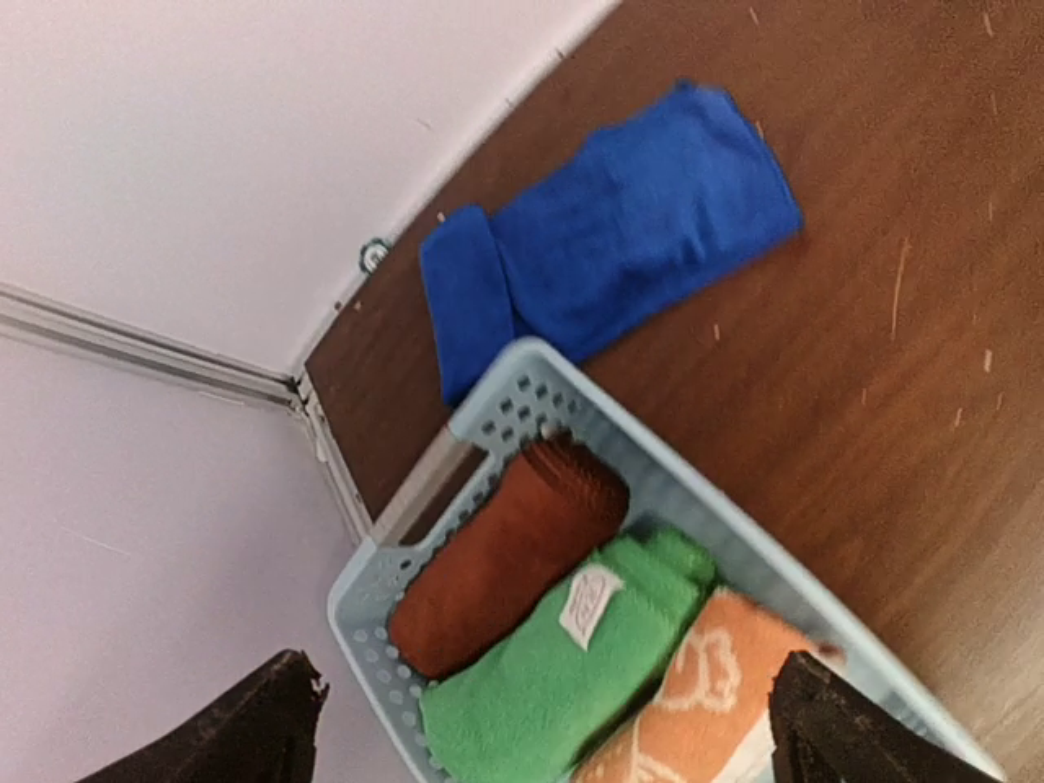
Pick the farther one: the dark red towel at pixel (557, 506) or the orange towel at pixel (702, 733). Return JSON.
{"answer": "dark red towel"}
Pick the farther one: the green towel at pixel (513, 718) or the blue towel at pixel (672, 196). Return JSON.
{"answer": "blue towel"}
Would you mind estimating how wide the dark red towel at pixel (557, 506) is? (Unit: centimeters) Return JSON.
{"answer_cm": 5.4}
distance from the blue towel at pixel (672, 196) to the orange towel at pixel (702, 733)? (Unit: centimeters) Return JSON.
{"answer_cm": 28.8}
